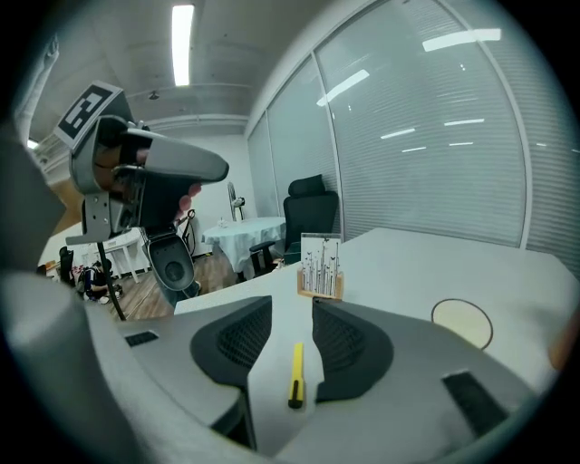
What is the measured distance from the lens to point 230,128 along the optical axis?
8.231 feet

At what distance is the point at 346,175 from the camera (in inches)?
35.97

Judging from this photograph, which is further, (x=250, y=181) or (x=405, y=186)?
(x=250, y=181)

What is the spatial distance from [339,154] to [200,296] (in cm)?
113.4

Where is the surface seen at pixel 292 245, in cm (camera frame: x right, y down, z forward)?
(1.5, 13.0, 115.5)

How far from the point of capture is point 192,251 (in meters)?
2.481

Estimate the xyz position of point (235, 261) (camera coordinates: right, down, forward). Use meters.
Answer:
(-0.481, 0.275, 1.130)

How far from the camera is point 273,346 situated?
0.588ft

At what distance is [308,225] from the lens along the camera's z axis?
1.165 metres

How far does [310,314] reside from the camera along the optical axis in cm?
24.0

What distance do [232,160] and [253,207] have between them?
1121mm

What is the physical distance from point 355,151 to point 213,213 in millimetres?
2707

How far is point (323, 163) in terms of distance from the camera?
42.35 inches

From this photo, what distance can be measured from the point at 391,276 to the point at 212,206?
2.993m

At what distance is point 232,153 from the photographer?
102.33 inches

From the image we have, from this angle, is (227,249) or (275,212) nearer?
(227,249)

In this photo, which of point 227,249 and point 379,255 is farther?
point 227,249

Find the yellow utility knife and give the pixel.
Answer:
(295, 373)
